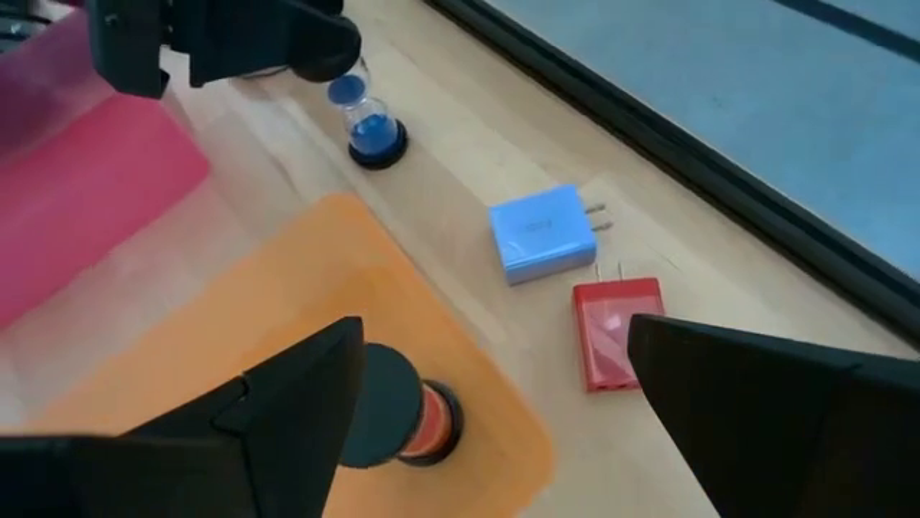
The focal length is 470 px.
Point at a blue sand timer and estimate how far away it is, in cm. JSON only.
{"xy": [378, 138], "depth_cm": 34.0}
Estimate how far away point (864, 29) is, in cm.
129.9
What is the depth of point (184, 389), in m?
0.305
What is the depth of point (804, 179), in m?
1.155
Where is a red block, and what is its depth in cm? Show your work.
Pixel: (611, 301)
Endpoints: (616, 280), (626, 388)
Apparent size = sqrt((626 - 616)**2 + (388 - 280)**2) = 108 px
Real size ~ 5.7 cm
Distance = focal length * real size / apparent size = 470 * 5.7 / 108 = 24.8 cm
